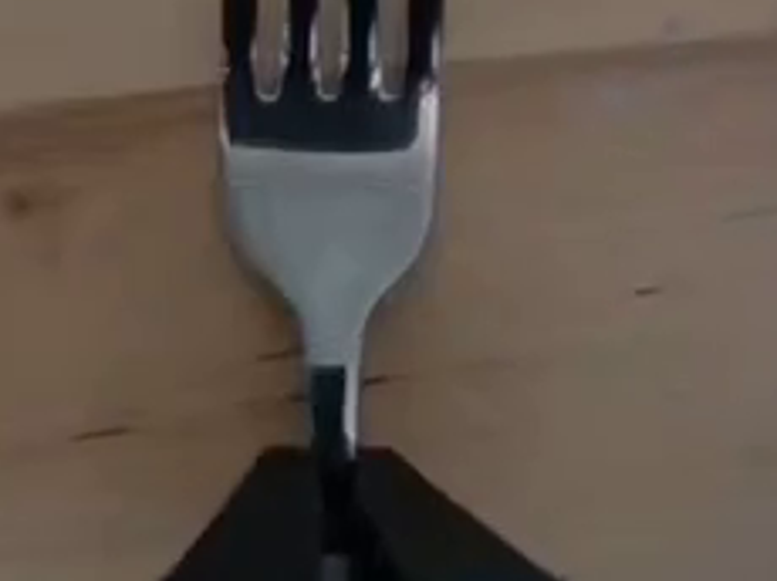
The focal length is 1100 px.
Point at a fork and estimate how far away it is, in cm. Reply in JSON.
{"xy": [332, 146], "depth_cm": 10.1}
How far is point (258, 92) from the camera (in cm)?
10.2
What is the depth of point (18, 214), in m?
0.103
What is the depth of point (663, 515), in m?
0.104
